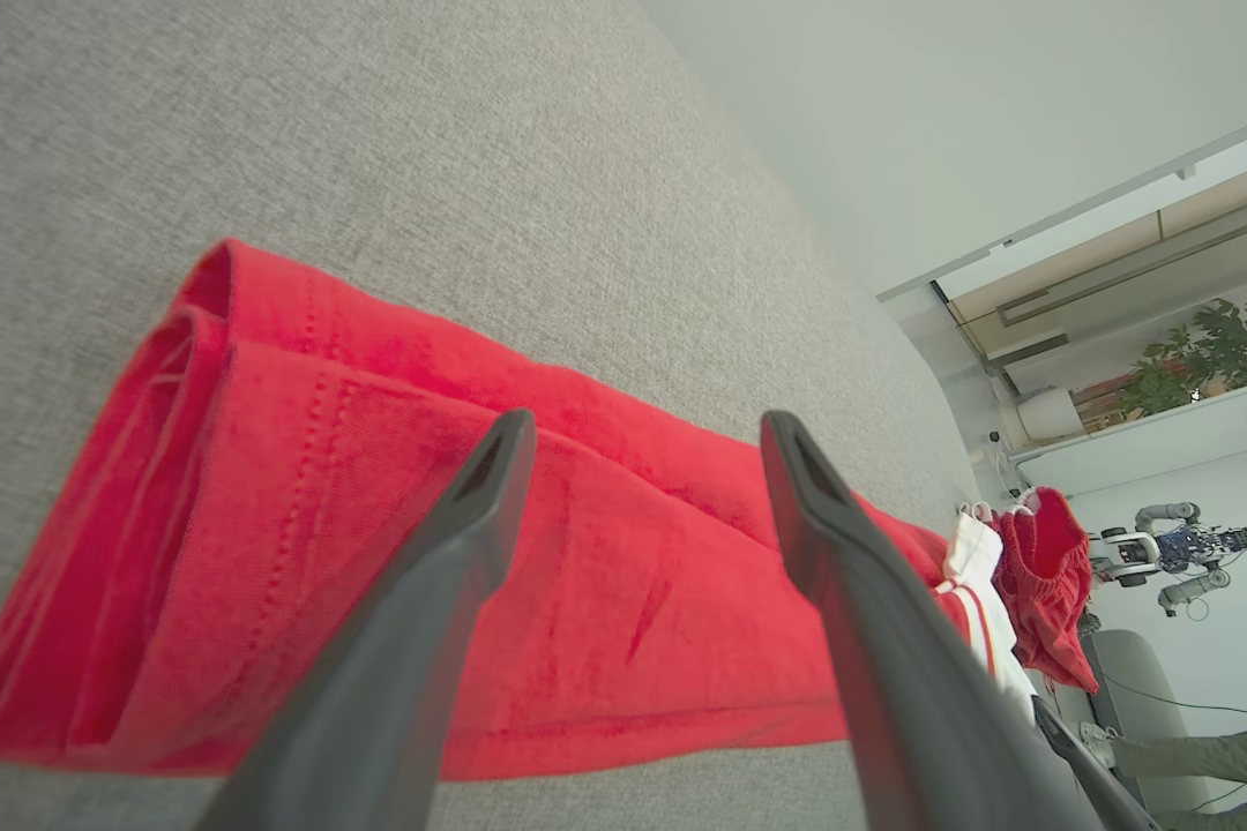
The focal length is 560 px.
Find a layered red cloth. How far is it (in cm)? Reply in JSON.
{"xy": [1040, 578], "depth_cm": 41.2}
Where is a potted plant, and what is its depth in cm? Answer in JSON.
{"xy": [1221, 353], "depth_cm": 323.7}
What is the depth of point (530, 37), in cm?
21.3
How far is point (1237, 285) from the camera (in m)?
2.931
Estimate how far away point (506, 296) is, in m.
0.163
